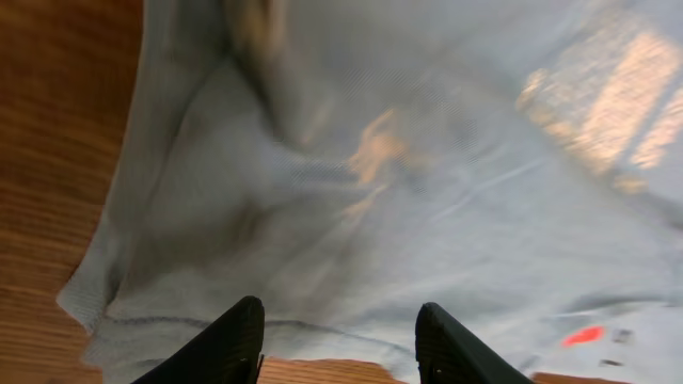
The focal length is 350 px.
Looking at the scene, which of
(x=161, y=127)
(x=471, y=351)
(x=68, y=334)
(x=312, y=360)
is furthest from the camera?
(x=312, y=360)

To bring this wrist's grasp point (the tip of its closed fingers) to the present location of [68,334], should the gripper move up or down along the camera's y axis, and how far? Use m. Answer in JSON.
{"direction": "down", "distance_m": 0.020}

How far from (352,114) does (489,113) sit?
50 millimetres

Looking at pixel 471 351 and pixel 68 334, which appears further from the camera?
pixel 68 334

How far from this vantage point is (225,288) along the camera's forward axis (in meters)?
0.134

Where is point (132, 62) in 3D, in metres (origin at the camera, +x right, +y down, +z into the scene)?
(-0.060, -0.037, 0.097)

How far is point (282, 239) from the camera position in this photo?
0.129 meters

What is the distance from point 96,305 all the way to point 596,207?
0.207 metres

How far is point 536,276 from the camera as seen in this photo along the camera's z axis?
162 mm

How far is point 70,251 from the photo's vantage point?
4.60 inches

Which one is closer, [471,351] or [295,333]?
[471,351]

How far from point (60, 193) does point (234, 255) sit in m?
0.058

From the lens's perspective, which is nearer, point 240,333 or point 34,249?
point 240,333

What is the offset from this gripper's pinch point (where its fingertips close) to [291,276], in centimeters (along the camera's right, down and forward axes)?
(-1.9, -0.1, 4.2)

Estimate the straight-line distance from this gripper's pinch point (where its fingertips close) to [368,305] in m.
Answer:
0.058

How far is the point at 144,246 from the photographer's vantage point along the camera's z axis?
121mm

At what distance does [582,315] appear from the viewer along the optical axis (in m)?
0.180

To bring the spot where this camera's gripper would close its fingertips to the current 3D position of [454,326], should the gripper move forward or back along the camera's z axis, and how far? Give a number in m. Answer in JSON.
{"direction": "back", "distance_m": 0.019}

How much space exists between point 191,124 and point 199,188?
0.071 feet

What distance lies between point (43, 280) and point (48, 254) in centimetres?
1.1

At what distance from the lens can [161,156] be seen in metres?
0.109

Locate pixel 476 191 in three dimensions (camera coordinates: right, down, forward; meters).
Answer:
(0.052, -0.001, 0.136)

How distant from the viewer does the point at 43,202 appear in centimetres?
10.9

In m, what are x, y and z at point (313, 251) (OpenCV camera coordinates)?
(-0.011, 0.022, 0.134)

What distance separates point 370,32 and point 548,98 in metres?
0.070

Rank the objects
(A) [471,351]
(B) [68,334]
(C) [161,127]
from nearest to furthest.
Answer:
1. (A) [471,351]
2. (C) [161,127]
3. (B) [68,334]

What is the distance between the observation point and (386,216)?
5.25 inches
